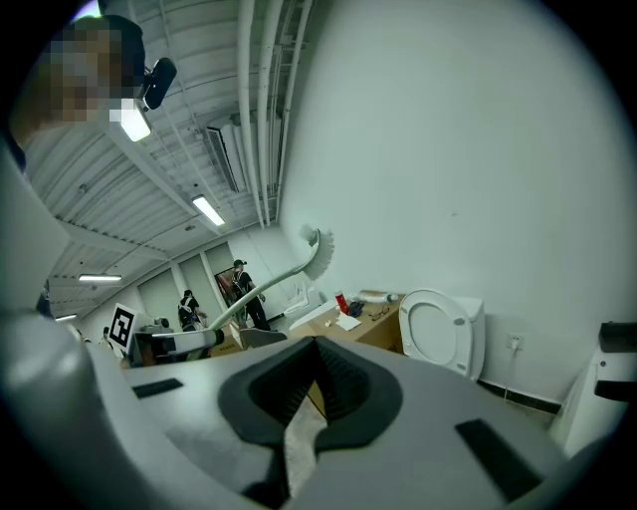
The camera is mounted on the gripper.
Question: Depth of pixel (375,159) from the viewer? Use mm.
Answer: Around 707 mm

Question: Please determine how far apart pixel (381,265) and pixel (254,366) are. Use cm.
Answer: Around 106.0 cm

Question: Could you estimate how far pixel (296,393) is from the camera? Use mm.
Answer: Around 78 mm

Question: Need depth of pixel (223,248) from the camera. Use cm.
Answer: Around 357.3 cm

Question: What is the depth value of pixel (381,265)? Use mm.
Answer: Around 1012 mm

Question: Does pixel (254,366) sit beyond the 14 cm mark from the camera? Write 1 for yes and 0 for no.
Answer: 0

